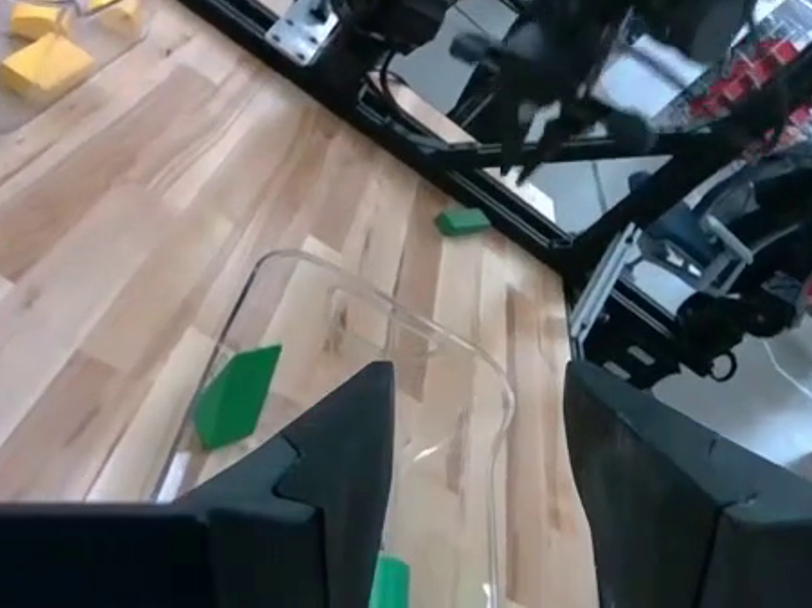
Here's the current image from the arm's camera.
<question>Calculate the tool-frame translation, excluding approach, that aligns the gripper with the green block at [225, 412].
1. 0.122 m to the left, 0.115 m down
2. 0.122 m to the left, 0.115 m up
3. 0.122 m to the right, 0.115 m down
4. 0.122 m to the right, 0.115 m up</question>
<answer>1</answer>
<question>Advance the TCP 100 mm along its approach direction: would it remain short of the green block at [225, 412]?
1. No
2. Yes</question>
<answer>2</answer>
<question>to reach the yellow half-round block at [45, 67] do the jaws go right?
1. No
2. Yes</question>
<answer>1</answer>
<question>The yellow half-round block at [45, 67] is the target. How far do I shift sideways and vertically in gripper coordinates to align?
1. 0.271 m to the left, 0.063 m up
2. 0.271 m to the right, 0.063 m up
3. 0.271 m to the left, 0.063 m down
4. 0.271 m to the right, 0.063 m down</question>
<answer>1</answer>
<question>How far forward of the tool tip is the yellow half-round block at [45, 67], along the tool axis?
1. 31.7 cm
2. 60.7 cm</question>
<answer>1</answer>
